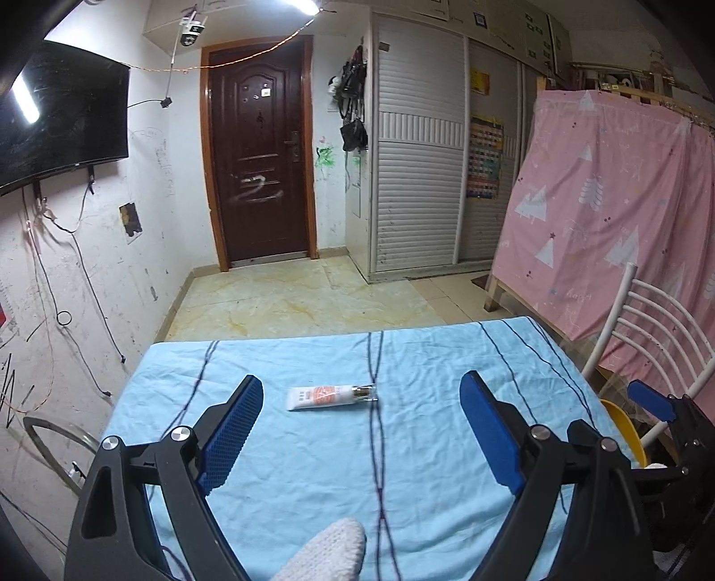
the surface at [326, 185] distance from lens = 216.7 centimeters
distance camera to the surface at [174, 377] = 27.0 centimeters
viewer distance to the surface at [304, 474] = 19.5 centimeters
larger camera distance the surface at [234, 386] or the surface at [167, 440] = the surface at [234, 386]
the surface at [167, 440]–the surface at [378, 244] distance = 192.4 centimeters
the surface at [199, 278] camera range = 215.7 centimeters
depth to the surface at [378, 244] = 191.7 centimeters
